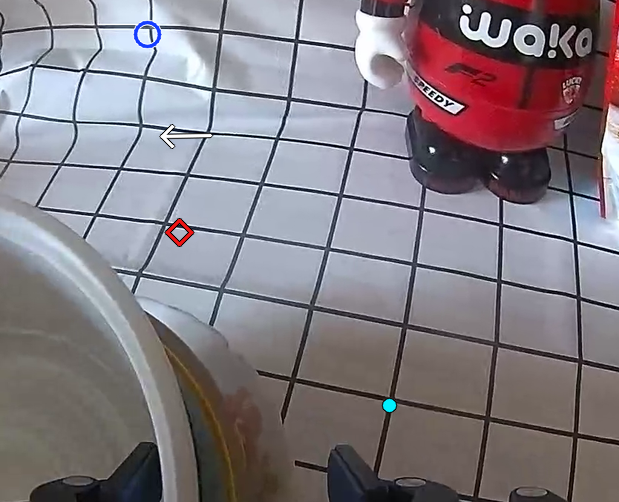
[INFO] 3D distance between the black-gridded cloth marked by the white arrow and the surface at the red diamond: 8.7 centimeters
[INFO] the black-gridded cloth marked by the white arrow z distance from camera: 36.5 centimeters
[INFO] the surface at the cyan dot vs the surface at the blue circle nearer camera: the surface at the cyan dot
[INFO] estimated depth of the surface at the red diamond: 31.7 centimeters
